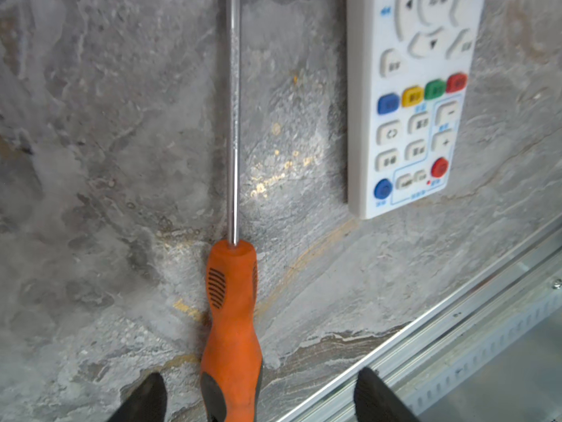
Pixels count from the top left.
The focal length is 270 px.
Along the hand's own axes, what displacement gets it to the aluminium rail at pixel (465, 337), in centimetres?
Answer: right by 18.5, then down by 9.7, then forward by 11.0
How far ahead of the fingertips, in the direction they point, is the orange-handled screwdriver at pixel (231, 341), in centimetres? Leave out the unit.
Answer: 2.2
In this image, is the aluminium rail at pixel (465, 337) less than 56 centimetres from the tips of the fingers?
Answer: Yes
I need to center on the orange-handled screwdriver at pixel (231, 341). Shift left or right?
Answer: left
